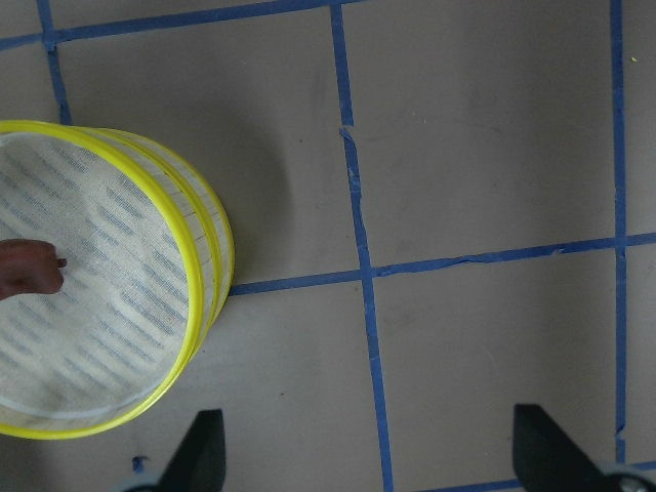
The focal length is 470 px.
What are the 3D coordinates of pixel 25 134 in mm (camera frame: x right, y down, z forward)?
(-203, -71, 309)

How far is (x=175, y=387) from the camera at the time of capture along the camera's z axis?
1.504 feet

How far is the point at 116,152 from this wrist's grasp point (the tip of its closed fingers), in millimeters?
236

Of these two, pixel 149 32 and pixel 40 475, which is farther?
pixel 40 475

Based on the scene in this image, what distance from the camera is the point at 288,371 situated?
17.98 inches

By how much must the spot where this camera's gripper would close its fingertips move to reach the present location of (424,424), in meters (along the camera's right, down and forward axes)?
(0.079, 0.121, 0.310)

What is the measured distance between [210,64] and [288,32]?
72 mm

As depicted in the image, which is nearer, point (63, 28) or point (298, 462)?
point (63, 28)

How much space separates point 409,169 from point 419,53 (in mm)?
98

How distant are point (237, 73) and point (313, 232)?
0.152 m

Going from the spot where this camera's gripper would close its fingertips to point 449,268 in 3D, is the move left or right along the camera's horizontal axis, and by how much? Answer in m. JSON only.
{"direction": "right", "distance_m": 0.096}

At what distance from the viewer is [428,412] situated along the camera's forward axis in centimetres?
46.7

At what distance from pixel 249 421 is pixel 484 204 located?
1.005 ft

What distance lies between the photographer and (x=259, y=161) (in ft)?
1.378

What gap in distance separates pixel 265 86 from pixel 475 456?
0.410 m

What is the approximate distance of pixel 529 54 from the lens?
40.7 cm

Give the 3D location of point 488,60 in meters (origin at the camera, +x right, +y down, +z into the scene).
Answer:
(0.133, -0.157, 0.407)

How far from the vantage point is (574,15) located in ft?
1.316

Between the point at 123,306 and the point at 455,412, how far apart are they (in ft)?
1.059

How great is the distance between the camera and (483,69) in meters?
0.408

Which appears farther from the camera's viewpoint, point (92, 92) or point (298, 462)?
point (298, 462)

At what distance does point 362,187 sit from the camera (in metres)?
0.426

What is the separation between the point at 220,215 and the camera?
1.341 feet

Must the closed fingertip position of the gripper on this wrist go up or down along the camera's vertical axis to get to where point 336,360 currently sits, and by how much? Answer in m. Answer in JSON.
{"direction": "down", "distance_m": 0.053}

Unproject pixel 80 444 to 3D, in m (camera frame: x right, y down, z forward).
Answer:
(-0.252, 0.200, 0.468)
